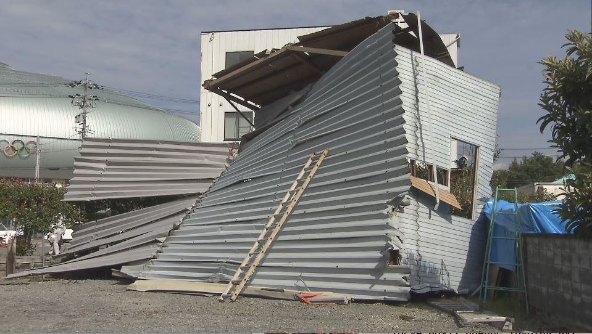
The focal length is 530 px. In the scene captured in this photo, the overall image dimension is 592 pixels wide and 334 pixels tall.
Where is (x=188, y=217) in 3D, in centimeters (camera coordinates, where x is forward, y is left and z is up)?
(1441, 290, -138)

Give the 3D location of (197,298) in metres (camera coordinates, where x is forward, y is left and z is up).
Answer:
(10.16, 1.87, -2.51)

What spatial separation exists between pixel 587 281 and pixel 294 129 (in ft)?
24.6

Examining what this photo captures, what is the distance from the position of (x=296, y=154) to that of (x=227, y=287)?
3.54 metres

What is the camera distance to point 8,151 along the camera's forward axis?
65.8 metres

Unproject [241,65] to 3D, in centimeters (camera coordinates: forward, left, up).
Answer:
(1465, 149, 280)

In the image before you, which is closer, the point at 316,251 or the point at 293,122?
the point at 316,251

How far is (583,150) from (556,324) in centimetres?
242

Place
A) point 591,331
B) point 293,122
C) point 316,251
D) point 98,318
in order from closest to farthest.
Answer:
1. point 591,331
2. point 98,318
3. point 316,251
4. point 293,122

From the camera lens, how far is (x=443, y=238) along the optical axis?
9805 mm

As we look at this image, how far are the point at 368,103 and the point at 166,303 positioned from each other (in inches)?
207

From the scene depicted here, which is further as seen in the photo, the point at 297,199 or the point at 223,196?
the point at 223,196

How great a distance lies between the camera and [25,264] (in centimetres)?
1591

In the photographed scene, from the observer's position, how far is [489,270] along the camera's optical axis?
32.7 ft

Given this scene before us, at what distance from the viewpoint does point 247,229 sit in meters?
11.7

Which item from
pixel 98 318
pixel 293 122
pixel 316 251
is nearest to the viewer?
pixel 98 318

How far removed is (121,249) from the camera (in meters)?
14.4

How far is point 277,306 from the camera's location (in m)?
8.98

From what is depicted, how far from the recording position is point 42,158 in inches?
2776

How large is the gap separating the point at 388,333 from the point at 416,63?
5.32 m

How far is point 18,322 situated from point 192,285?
3.84 m

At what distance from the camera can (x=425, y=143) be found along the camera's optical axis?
955 cm

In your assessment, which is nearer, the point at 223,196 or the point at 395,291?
the point at 395,291
